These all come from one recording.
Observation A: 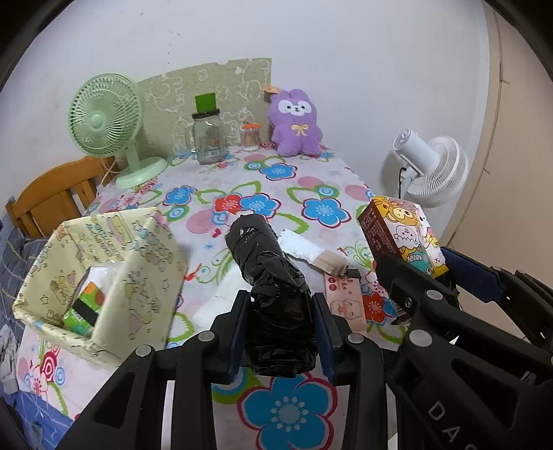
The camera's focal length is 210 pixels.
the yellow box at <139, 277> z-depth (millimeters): 147
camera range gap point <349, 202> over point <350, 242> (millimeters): 76
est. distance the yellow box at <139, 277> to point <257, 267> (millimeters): 111
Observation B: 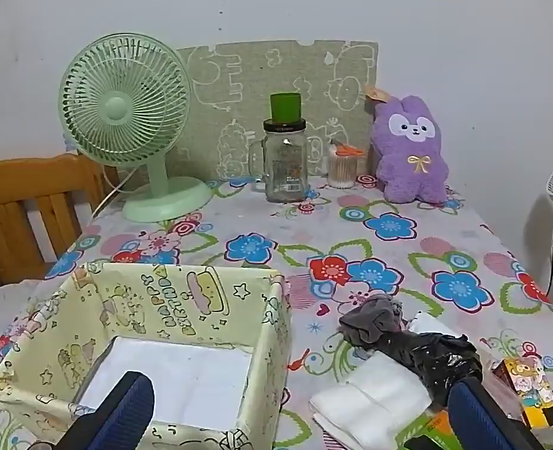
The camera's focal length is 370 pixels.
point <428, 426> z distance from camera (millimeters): 223
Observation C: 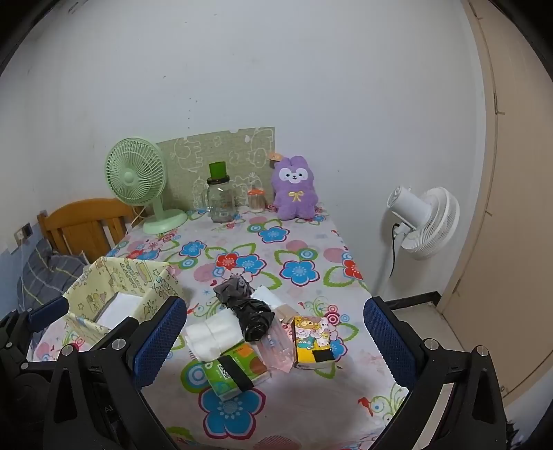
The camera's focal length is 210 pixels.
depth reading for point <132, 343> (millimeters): 63
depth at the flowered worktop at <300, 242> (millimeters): 531
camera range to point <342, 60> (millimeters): 525
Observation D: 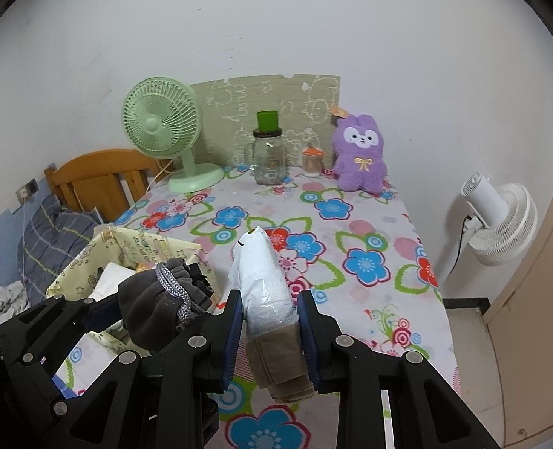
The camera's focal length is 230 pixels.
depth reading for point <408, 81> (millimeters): 481
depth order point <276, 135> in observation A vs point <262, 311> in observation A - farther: point <276, 135> in observation A
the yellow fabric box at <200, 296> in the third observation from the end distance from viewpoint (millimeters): 303
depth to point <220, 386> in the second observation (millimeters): 291
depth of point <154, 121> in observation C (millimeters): 612
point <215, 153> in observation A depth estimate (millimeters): 490
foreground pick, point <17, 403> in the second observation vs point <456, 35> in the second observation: point <17, 403> in the second observation
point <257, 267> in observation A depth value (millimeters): 114
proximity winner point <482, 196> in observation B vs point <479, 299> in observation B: point <479, 299> in observation B
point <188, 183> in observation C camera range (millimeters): 740
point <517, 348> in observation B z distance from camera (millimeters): 306
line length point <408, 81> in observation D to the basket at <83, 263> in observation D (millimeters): 830
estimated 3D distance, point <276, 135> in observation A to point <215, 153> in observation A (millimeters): 167
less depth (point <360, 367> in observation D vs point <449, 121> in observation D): point <360, 367> in observation D
